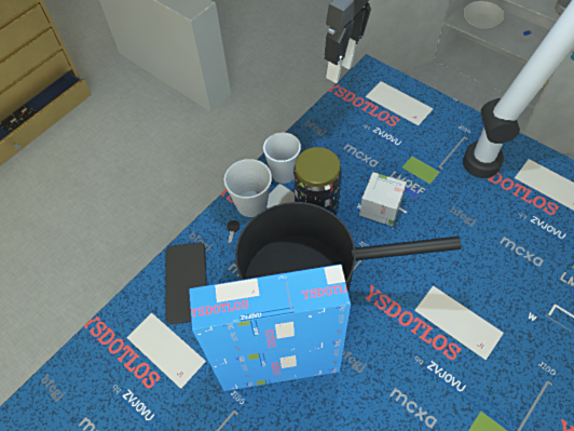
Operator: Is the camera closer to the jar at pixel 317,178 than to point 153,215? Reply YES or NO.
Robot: YES
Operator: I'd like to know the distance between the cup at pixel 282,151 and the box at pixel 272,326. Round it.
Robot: 0.50 metres
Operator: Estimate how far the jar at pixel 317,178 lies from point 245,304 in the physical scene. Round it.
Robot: 0.35 metres
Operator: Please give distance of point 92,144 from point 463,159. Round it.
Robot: 1.78 metres
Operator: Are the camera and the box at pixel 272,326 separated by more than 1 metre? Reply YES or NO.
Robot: NO
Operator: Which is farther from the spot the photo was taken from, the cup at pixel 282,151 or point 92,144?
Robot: Point 92,144
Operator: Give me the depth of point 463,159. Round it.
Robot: 1.13 metres
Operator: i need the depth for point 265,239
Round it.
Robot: 1.04 metres
